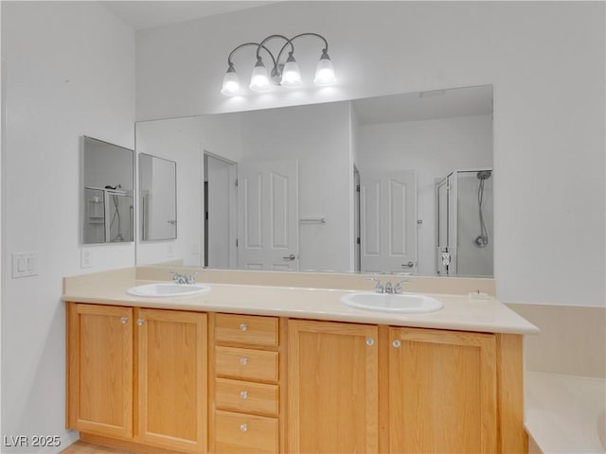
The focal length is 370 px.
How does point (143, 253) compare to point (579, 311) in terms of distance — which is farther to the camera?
point (143, 253)

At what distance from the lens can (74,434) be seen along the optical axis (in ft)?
6.82

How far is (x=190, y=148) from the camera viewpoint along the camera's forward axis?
8.17 ft

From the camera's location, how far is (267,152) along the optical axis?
7.54 ft

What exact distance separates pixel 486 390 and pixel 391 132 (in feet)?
4.42

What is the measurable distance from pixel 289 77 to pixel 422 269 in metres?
1.34

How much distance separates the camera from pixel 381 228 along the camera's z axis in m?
2.08

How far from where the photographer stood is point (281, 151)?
7.47 feet

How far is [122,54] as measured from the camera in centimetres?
246

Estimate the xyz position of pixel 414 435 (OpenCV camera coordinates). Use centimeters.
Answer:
(45, 85, 150)

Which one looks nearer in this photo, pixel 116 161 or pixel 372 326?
pixel 372 326

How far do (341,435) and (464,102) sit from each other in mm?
1748

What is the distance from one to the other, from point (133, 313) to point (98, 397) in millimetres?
512

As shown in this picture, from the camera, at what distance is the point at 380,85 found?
2092 mm

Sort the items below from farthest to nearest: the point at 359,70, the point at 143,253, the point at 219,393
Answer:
the point at 143,253 > the point at 359,70 > the point at 219,393

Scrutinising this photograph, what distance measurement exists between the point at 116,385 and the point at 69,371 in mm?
330

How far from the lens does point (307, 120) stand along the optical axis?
224cm

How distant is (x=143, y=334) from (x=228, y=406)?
1.88ft

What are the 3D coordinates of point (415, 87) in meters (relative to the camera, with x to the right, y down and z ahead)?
(0.62, -0.77, 2.03)

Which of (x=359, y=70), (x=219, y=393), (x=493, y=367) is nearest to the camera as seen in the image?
(x=493, y=367)

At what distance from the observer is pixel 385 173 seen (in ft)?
6.81

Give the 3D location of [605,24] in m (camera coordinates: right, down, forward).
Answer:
(1.46, -0.98, 1.77)

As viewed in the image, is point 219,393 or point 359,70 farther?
point 359,70
